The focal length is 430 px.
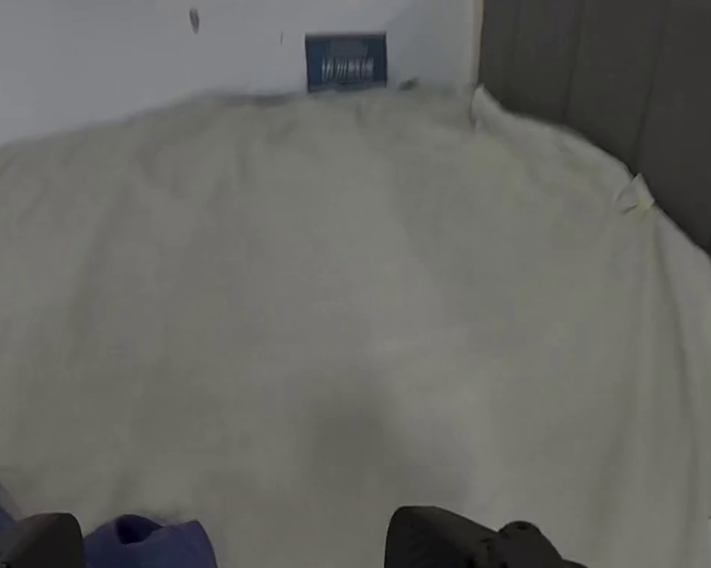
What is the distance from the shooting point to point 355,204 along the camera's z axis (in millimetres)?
417

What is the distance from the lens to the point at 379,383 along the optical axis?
0.846ft

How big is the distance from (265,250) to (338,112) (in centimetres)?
41.2

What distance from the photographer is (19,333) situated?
267 mm

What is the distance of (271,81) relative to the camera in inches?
33.76

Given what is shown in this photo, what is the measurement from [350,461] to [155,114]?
0.787 m

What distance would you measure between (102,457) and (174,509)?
0.192 ft

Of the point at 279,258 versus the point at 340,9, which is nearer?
the point at 279,258

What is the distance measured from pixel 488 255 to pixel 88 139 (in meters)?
0.698

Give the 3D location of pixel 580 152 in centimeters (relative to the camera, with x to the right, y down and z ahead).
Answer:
(30.4, -17.3, 51.2)

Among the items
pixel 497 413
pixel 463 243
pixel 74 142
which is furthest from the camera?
pixel 74 142

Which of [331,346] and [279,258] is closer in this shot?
[331,346]

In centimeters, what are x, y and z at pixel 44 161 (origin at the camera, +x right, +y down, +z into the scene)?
(-50.9, -22.6, 57.0)

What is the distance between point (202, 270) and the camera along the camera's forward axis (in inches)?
13.15

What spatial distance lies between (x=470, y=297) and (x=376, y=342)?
0.087 meters

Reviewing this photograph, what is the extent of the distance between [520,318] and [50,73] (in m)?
0.984

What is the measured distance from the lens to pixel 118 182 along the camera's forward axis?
18.59 inches

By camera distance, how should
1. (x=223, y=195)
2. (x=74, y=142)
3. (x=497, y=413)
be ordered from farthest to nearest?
(x=74, y=142) > (x=223, y=195) > (x=497, y=413)

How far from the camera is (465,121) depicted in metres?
0.628

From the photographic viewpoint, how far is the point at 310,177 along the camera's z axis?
0.464m

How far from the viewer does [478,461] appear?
221 millimetres

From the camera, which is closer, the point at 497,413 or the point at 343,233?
the point at 497,413

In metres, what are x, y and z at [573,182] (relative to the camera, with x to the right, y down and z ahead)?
(0.267, -0.122, 0.476)
